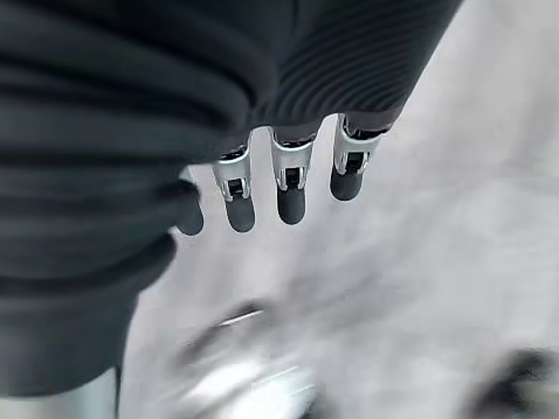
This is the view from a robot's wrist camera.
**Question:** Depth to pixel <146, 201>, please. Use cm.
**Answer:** 6.0 cm

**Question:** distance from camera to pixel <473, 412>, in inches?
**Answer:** 22.7 in

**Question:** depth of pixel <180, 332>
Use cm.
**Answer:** 56.3 cm

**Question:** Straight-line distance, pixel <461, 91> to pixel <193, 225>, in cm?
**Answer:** 56.6 cm

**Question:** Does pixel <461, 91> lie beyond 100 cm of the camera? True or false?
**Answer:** False

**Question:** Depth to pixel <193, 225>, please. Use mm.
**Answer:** 203 mm

